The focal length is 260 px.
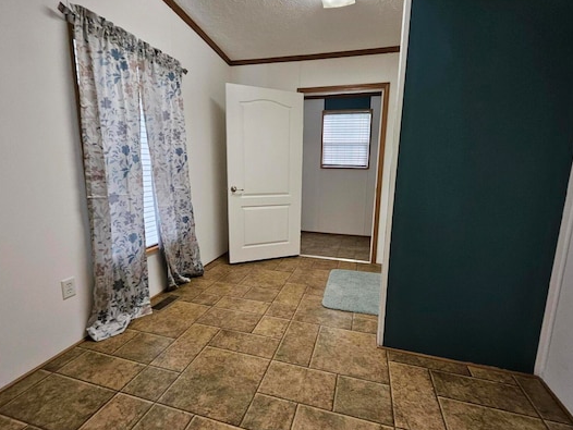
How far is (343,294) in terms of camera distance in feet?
7.75

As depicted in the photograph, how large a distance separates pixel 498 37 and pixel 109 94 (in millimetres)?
2241

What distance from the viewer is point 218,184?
10.3ft

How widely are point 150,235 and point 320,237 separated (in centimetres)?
270

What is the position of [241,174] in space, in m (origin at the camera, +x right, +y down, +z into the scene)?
(-0.50, -0.46, 2.89)

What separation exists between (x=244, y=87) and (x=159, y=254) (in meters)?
1.90

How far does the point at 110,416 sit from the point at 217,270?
167 centimetres

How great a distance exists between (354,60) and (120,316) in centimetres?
327

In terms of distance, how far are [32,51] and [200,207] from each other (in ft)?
5.64

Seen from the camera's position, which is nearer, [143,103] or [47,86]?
[47,86]

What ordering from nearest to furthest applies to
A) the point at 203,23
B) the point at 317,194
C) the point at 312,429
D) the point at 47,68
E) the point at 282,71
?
the point at 312,429
the point at 47,68
the point at 203,23
the point at 282,71
the point at 317,194

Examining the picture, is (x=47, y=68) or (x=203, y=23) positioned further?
(x=203, y=23)

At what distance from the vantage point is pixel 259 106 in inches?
112

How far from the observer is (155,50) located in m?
1.99

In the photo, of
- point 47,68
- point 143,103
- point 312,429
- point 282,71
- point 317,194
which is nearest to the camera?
point 312,429

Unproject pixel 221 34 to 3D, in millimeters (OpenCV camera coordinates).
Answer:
(-678, -1905, 2662)

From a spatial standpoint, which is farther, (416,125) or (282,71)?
(282,71)

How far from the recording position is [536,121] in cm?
127

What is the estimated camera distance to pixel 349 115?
410 cm

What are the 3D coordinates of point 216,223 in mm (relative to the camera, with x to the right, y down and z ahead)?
(-846, 96, 3151)

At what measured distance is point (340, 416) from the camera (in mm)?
1236

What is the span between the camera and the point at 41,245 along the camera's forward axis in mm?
1453

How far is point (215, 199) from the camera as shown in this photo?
3.09m
